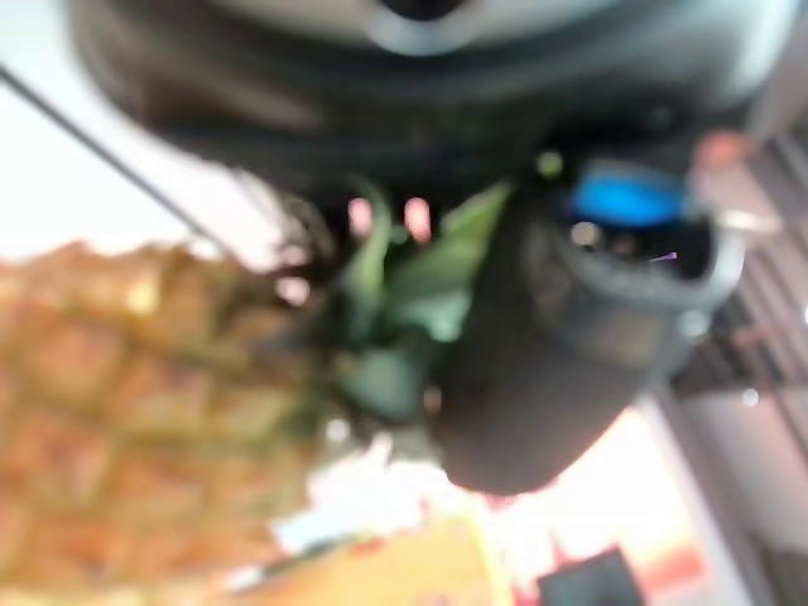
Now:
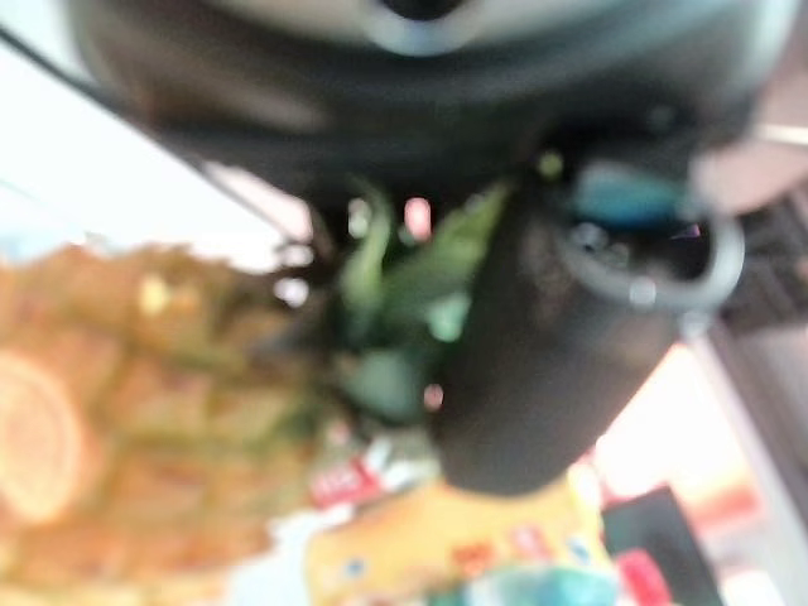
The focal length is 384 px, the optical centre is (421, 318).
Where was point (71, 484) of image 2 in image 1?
moved
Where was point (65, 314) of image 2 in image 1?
moved
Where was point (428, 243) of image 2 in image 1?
moved
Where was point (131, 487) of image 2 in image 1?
moved
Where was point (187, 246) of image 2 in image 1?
on the gripper
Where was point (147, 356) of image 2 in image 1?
moved
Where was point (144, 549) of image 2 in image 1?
moved
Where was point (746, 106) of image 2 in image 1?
on the gripper
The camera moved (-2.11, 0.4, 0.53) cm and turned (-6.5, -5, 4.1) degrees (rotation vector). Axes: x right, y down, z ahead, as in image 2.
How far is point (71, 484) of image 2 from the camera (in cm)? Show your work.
Match in image 1: it moved, so can't triangulate
Depth by eye: about 7.1 cm
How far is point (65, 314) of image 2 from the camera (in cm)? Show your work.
Match in image 1: it moved, so can't triangulate
Depth by eye: about 7.3 cm
